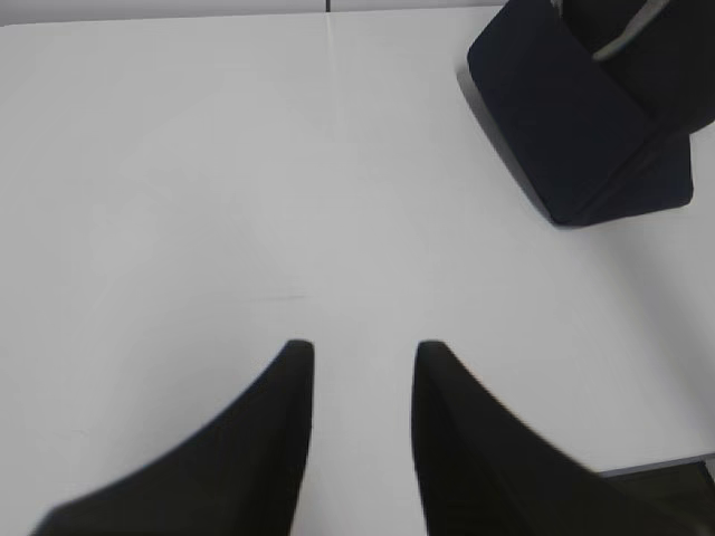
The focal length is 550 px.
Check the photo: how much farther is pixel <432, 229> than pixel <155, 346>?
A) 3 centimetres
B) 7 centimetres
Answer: B
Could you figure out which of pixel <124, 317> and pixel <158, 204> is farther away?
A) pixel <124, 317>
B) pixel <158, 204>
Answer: B
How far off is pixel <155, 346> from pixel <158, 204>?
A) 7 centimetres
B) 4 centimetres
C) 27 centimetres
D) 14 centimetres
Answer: D
